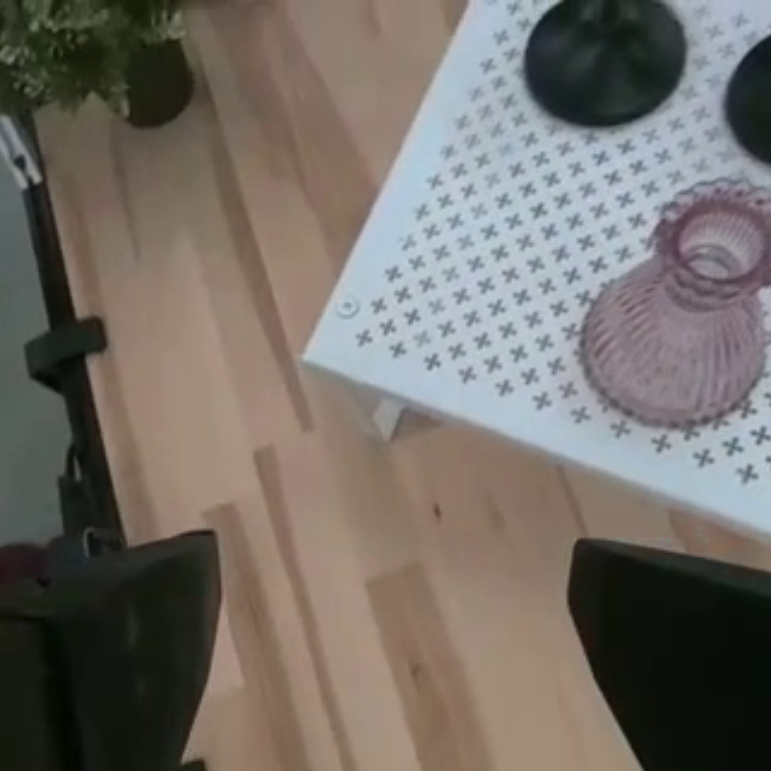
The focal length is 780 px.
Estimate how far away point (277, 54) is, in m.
0.58
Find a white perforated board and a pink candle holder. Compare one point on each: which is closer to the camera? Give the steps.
White perforated board: pixel (524, 195), depth ≈ 34.3 cm
Pink candle holder: pixel (673, 337), depth ≈ 27.2 cm
Compare the depths: 27.2 < 34.3
Closer to the camera: pink candle holder
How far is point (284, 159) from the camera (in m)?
0.56
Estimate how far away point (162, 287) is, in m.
0.56
